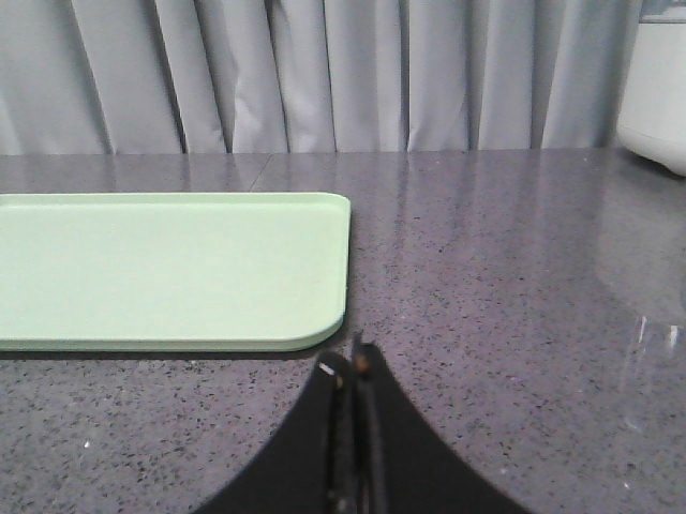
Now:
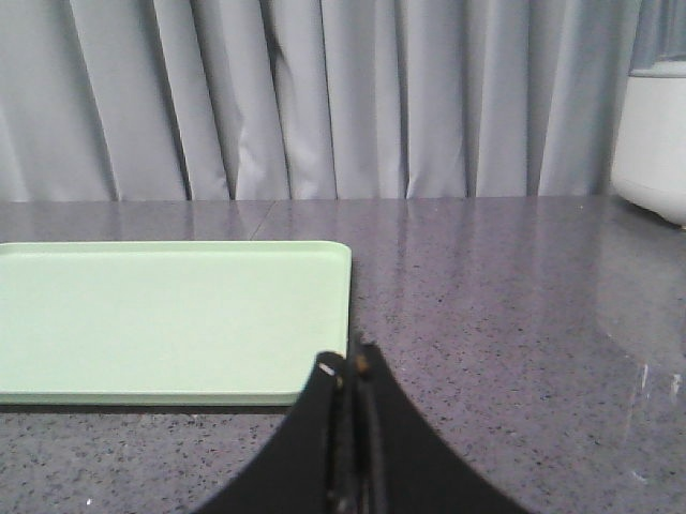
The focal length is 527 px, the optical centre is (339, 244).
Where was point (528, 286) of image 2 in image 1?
[530, 237]
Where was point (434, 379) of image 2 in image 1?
[434, 326]
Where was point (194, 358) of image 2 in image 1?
[191, 306]
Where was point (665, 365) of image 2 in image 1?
[666, 313]
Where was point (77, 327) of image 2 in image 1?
[73, 277]
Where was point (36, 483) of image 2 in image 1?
[34, 427]
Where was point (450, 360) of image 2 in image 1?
[450, 308]
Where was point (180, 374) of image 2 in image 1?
[178, 322]
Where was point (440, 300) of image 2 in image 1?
[440, 250]
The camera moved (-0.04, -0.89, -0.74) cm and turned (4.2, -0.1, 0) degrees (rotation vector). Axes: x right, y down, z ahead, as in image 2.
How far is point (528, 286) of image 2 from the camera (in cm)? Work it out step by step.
Same point in image 1: (530, 237)
Lens distortion: small
With the camera's turn undone = (530, 237) rotated by (-4.2, 0.1, 0) degrees = (531, 276)
Disparity in y = 276 - 286 = -10 px
Pixels from centre = 276 - 244 = 32 px
Depth = (focal length · move down - pixels from centre · move ahead) / disparity = (527 · (-0.89) - 32 · (-0.74)) / (-10) = (-469.03 - (-23.68)) / (-10) = -445.35 / (-10) = 44.5 cm
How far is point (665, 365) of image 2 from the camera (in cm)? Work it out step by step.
Same point in image 1: (666, 313)
Lens distortion: small
With the camera's turn undone = (666, 313) rotated by (-4.2, 0.1, 0) degrees = (671, 353)
Disparity in y = 353 - 365 = -12 px
Pixels from centre = 353 - 244 = 109 px
Depth = (focal length · move down - pixels from centre · move ahead) / disparity = (527 · (-0.89) - 109 · (-0.74)) / (-12) = (-469.03 - (-80.66)) / (-12) = -388.37 / (-12) = 32.4 cm
